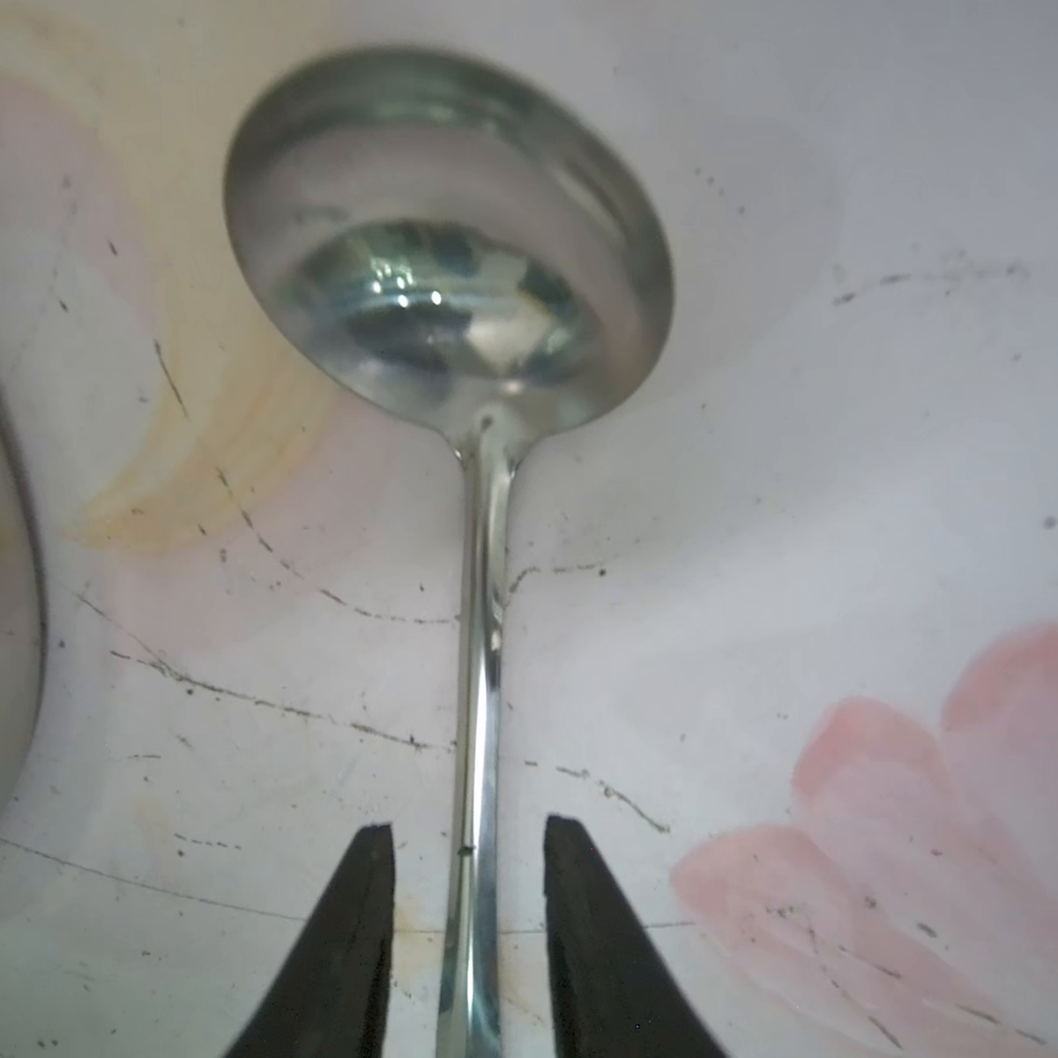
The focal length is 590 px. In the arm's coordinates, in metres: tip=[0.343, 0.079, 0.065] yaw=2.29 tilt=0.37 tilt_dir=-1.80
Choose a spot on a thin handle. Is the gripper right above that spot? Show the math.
Thin handle: pixel (467, 1026)
Going straight down, the gripper lands at: (511, 707)
Error right in the image: about -0.010 m
Error up in the image: about -0.089 m
Image right, in the arm's axes = (cos(yaw), sin(yaw)) = (cos(2.29), sin(2.29)) = (-0.659, 0.752)
Image up, in the arm's axes = (-sin(yaw), cos(yaw)) = (-0.752, -0.659)
Move = error right * image right + error up * image up = -0.010 * (-0.659, 0.752) + (-0.089) * (-0.752, -0.659) = (0.074, 0.051) m
Goal = tip + move = (0.343, 0.079) + (0.074, 0.051) = (0.417, 0.130) m
Distance to move = sqrt(0.074^2 + 0.051^2) = 0.090 m
Lined up (within 0.02 m)? 0.090 >= 0.02, so no
